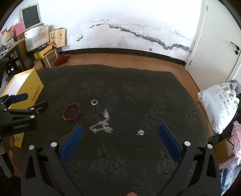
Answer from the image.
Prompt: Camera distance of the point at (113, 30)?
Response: Its depth is about 44.7 in.

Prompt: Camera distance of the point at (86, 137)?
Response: Its depth is about 8.5 in.

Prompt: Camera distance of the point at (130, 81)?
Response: Its depth is about 14.2 in.

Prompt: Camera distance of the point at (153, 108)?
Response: Its depth is about 11.2 in.

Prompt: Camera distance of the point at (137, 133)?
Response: Its depth is about 9.2 in.

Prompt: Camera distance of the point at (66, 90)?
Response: Its depth is about 12.3 in.

